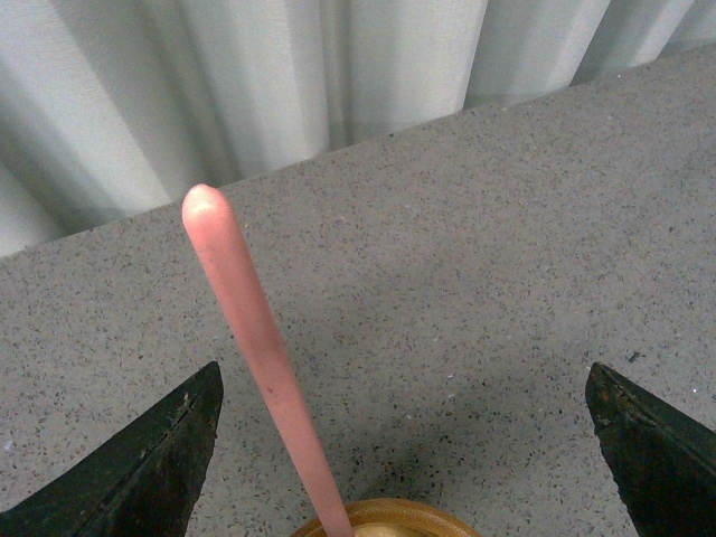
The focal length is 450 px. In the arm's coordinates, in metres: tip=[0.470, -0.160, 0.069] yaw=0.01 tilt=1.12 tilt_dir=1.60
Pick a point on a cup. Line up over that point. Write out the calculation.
Cup: pixel (384, 517)
Where the gripper would land: (385, 487)
Error right in the picture ≈ -0.002 m
Error up in the picture ≈ -0.025 m
Picture right, in the arm's axes = (cos(yaw), sin(yaw)) = (cos(0.01), sin(0.01)) = (1.000, 0.010)
Picture up, in the arm's axes = (-sin(yaw), cos(yaw)) = (-0.010, 1.000)
Move = error right × picture right + error up × picture up = -0.002 × (1.000, 0.010) + (-0.025) × (-0.010, 1.000) = (-0.002, -0.025) m
Goal = tip + move = (0.470, -0.160) + (-0.002, -0.025) = (0.468, -0.185) m
Distance to move = √((-0.002)² + (-0.025)²) = 0.025 m
Lined up before moving (within 0.02 m)? 0.025 ≥ 0.02, so no
